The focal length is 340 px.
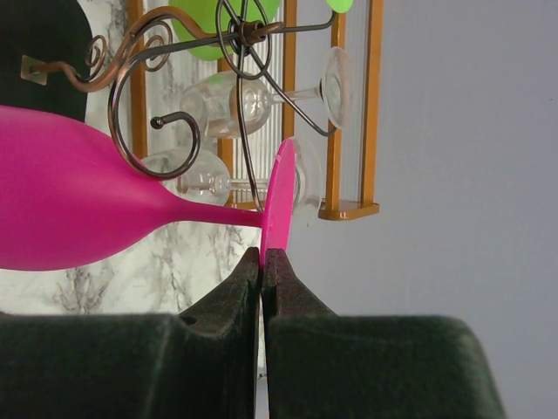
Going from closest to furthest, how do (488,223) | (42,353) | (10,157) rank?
(42,353), (10,157), (488,223)

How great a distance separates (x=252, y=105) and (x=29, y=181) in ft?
0.79

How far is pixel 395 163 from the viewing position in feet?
1.97

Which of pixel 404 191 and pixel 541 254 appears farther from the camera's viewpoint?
pixel 404 191

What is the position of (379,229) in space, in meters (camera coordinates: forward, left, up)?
(0.628, -0.181, -0.033)

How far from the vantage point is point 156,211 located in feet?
0.51

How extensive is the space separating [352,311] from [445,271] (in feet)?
0.66

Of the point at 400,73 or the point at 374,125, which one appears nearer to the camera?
the point at 374,125

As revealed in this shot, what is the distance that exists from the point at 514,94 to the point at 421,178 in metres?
0.17

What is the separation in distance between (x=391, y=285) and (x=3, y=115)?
600 mm

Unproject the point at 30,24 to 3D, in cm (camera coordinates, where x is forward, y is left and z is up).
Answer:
(37.3, 27.5, 20.4)

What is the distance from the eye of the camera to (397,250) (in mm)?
609

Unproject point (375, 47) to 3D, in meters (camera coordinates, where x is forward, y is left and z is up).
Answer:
(0.421, -0.117, 0.202)

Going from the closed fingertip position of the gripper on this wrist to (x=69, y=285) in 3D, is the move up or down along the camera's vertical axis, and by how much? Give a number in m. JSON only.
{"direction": "down", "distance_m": 0.081}

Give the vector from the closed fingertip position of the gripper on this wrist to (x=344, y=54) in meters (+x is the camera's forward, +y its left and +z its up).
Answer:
(0.153, -0.064, 0.156)

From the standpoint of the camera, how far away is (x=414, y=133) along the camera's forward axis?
57.6cm

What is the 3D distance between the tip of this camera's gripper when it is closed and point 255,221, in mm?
14

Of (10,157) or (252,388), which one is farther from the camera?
(10,157)

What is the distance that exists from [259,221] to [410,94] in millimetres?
522

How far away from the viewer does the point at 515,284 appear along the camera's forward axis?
49.8cm

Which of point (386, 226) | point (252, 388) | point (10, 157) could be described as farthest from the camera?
point (386, 226)

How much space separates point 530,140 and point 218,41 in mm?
472

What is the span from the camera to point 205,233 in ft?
2.02

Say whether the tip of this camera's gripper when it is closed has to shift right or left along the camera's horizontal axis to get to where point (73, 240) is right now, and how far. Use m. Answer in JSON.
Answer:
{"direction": "left", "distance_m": 0.081}

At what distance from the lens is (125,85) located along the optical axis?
480 millimetres

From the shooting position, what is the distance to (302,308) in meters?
0.08

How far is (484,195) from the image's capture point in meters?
0.52
